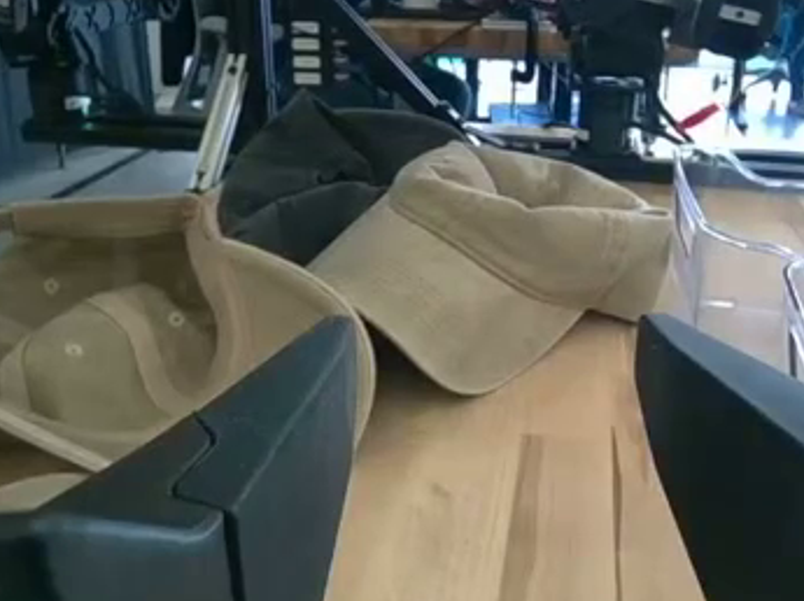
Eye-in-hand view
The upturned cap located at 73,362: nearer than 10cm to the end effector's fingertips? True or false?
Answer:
false
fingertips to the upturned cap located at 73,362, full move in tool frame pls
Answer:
19.9cm to the left, then 14.1cm down, then 24.0cm forward
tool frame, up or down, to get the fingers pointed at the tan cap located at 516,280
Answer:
down
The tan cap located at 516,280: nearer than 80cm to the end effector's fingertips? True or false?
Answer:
true
